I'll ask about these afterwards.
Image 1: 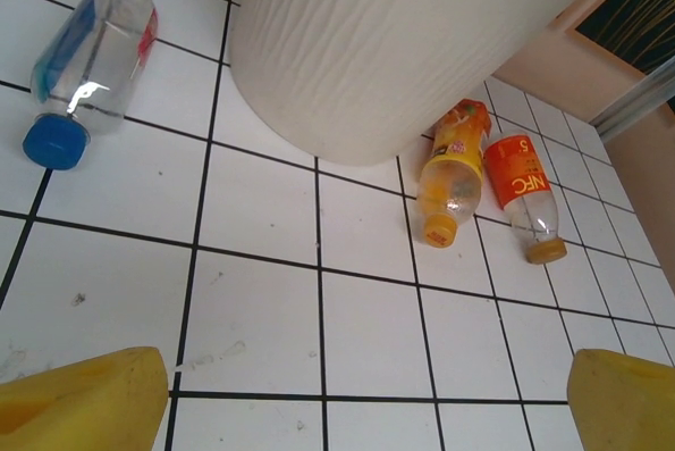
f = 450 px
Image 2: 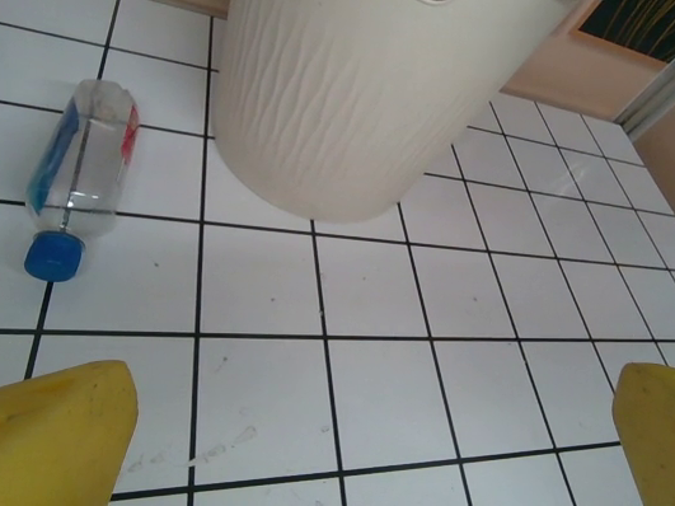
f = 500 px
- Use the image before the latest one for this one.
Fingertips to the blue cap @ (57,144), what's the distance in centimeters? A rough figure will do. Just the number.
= 27
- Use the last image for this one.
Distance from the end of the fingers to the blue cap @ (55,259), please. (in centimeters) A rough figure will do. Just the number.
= 30
